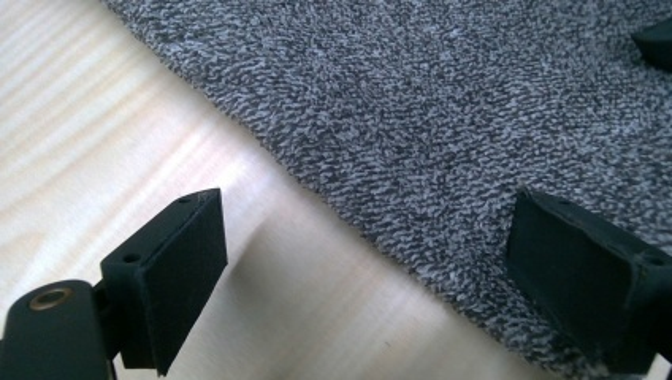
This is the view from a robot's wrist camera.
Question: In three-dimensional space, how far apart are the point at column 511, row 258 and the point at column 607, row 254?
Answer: around 2.5 centimeters

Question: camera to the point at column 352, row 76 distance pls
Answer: around 10.3 centimeters

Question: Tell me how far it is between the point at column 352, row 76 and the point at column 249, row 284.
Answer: around 6.9 centimeters

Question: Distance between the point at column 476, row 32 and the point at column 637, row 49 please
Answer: around 4.8 centimeters

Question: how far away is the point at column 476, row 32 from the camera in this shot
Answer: around 10.8 centimeters

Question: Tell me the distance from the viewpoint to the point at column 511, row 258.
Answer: around 8.5 centimeters

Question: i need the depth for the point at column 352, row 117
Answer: around 9.8 centimeters

